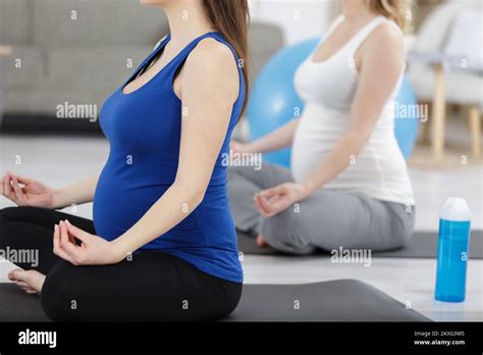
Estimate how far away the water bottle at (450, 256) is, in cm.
350.9
